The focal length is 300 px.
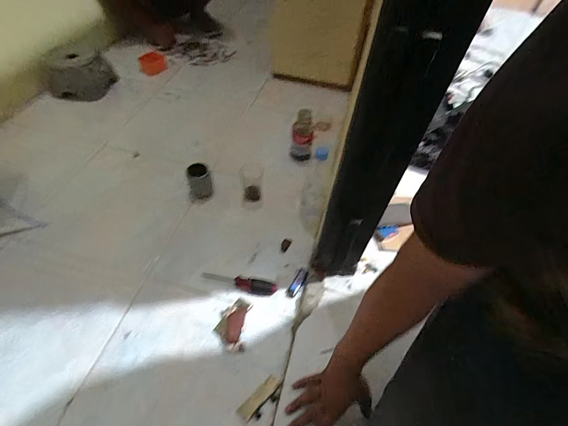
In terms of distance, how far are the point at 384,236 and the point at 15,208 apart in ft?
3.349

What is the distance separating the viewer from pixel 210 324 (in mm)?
708

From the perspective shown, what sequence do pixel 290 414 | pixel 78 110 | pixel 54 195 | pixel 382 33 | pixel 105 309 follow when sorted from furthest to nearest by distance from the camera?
pixel 78 110, pixel 54 195, pixel 105 309, pixel 290 414, pixel 382 33

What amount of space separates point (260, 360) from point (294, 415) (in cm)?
12.9

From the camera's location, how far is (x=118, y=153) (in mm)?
1059

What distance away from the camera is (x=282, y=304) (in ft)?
2.434

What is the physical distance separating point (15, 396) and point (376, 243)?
871mm

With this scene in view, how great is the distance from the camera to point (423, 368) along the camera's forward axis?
0.464 metres

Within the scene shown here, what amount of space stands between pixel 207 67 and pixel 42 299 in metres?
1.201

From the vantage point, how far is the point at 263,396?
2.042 ft

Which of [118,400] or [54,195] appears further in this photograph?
[54,195]

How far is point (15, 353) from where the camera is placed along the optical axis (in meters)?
0.639

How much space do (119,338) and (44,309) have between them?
18.9 cm

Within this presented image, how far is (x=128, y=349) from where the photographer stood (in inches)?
26.08

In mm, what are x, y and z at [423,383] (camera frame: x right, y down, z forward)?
(210, 258, 459)

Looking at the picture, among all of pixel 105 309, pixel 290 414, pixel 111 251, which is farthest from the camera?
pixel 111 251

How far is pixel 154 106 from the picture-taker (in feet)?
3.937

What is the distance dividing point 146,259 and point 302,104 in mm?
1074

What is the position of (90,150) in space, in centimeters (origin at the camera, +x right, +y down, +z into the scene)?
(-65.1, -21.0, 102.7)

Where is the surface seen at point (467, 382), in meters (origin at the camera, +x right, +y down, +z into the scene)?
(0.264, 0.245, 0.440)

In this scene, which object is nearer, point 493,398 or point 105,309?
point 493,398

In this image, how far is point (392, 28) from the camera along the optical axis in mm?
332

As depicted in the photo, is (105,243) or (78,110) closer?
(105,243)
